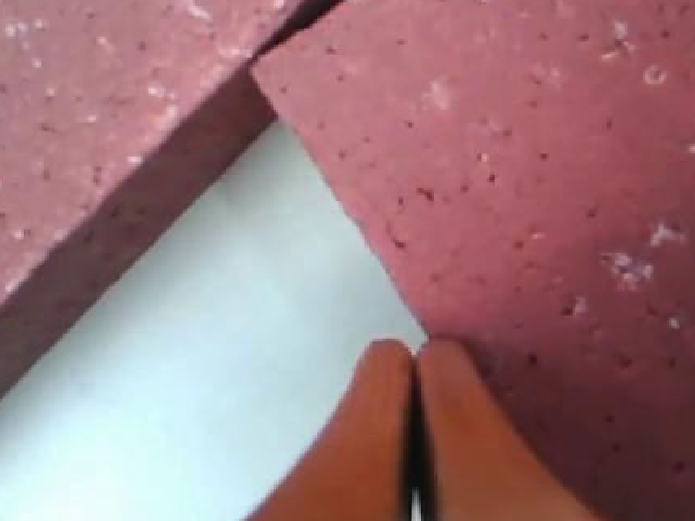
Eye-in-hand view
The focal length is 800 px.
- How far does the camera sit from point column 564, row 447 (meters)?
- 0.112 m
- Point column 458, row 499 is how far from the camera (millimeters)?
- 77 mm
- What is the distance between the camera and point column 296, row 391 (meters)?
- 0.170 m
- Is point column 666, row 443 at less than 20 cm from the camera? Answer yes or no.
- yes
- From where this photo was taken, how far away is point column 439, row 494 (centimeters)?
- 7.9 cm
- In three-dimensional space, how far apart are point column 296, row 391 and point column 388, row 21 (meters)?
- 0.084 m
